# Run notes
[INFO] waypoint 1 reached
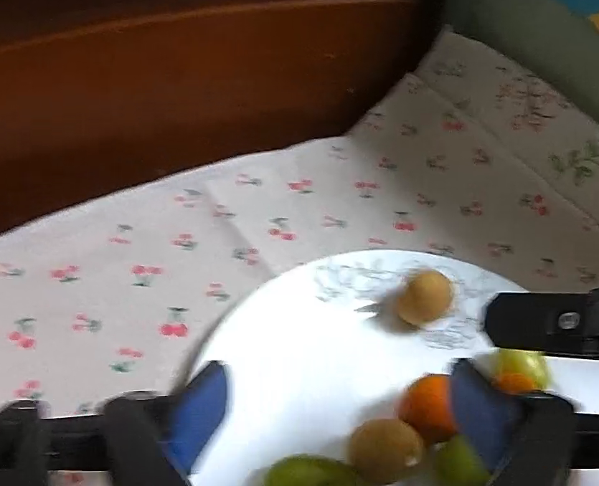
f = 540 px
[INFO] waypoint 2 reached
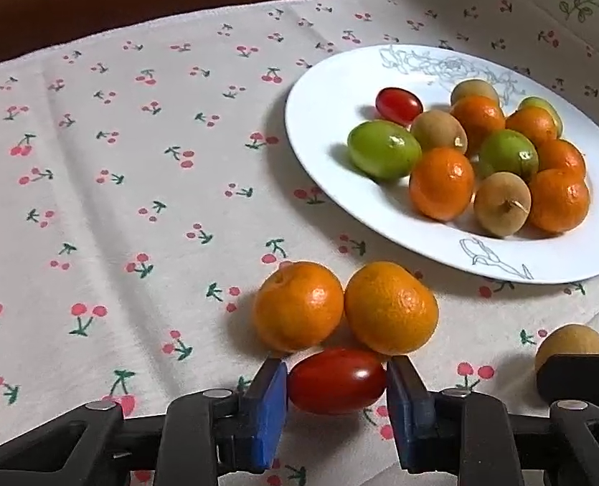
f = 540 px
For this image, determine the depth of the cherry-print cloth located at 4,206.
I'd estimate 22.4 cm.
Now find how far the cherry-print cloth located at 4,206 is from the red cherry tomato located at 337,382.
Estimated: 17.7 cm.
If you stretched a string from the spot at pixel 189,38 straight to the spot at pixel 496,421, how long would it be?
They're about 32.4 cm apart.
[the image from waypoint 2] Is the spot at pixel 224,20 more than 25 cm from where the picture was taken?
yes
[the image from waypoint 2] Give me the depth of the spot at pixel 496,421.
Depth: 8.8 cm.
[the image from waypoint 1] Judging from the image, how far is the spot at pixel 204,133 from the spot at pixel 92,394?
It comes to 18.9 cm.
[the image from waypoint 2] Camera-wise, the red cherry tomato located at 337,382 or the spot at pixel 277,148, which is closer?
The nearer one is the red cherry tomato located at 337,382.
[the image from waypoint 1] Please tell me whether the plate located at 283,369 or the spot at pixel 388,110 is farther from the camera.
The spot at pixel 388,110 is farther.
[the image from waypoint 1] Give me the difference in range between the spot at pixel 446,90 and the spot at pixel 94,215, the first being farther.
Looks like 5.4 cm.
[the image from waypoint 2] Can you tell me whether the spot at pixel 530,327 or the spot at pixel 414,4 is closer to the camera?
Going with the spot at pixel 530,327.
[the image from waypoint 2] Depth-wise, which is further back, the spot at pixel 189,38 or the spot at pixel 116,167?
The spot at pixel 189,38 is the farther one.
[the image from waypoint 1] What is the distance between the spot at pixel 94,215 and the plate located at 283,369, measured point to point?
~14.8 cm
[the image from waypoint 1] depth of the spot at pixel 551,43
28.8 cm, roughly.
